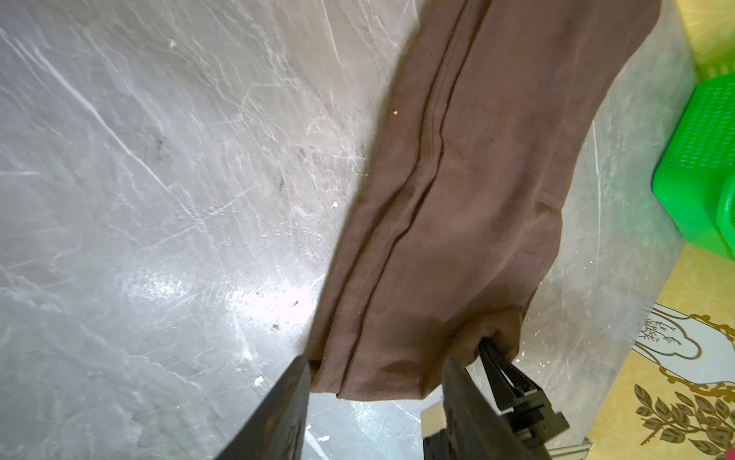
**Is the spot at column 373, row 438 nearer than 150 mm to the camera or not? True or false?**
false

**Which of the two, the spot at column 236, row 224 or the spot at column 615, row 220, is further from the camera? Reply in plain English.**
As for the spot at column 236, row 224 and the spot at column 615, row 220, the farther away is the spot at column 615, row 220.

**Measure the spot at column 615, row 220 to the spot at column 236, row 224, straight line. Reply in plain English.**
The spot at column 615, row 220 and the spot at column 236, row 224 sit about 546 mm from each other.

